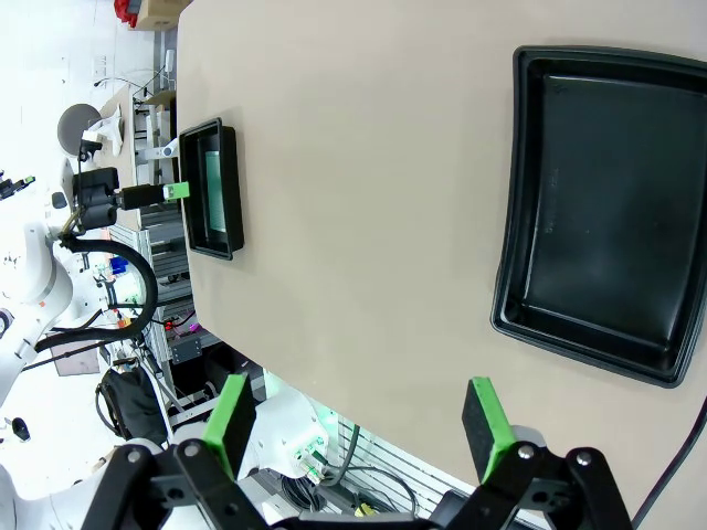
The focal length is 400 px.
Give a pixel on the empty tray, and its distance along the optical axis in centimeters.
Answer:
[602, 210], 21.5 centimeters

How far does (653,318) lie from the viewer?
203 millimetres

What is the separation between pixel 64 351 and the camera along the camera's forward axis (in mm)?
2074

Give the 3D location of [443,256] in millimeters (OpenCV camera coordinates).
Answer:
(73, -15, 315)

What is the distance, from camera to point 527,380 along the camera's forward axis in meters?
0.283

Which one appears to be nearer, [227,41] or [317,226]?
[317,226]

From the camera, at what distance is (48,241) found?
1.517 feet

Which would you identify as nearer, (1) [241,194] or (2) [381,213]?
(2) [381,213]

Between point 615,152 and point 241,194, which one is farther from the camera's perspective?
point 241,194

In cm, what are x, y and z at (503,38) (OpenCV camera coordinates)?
(10.6, -16.8, 23.0)

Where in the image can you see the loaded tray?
(215, 188)

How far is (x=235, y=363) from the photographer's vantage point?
2.451m

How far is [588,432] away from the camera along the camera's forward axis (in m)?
0.251

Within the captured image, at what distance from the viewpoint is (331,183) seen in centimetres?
38.4

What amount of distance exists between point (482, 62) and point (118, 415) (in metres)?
1.969

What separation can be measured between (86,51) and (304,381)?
3.196 meters

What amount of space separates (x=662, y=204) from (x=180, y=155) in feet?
1.969

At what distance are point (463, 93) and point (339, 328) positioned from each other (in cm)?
27.1

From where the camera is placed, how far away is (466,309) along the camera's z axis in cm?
31.0
